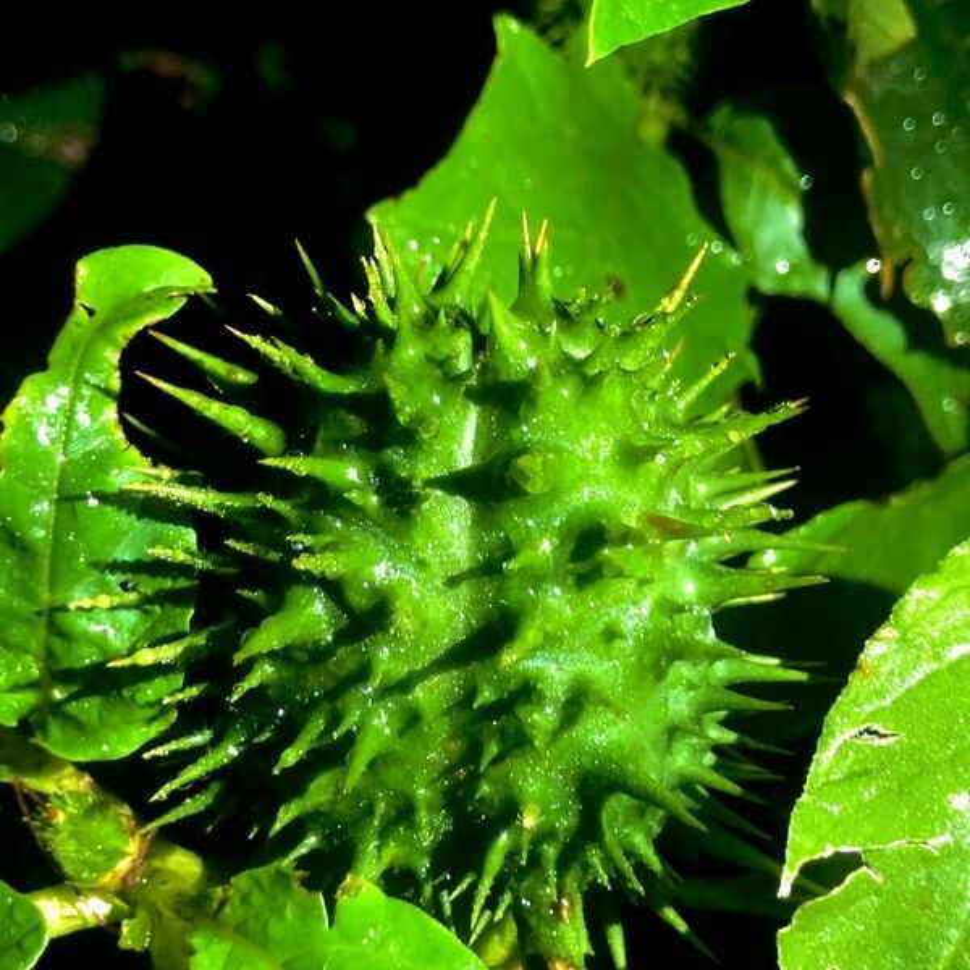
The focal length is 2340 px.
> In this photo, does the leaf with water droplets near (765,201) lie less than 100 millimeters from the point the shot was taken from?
no
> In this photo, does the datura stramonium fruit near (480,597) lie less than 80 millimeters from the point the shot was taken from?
no
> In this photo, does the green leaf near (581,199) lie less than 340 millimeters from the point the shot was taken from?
yes
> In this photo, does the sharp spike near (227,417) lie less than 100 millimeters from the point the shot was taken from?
no
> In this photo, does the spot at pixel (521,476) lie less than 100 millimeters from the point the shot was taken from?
no
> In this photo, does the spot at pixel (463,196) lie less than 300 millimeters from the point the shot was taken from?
yes
